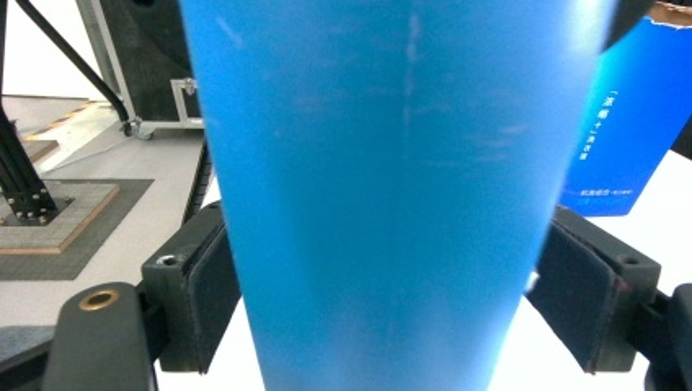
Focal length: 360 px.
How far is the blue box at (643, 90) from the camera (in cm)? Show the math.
Actual size: about 15.5 cm
Edges: (606, 213), (664, 23)
Size in the image = sqrt((664 - 606)^2 + (213 - 23)^2) = 199 px
Depth = focal length * actual size / size in the image = 360 * 15.5 / 199 = 28.0 cm
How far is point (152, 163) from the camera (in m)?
1.76
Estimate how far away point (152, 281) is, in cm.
6.7
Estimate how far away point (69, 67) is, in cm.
240.7
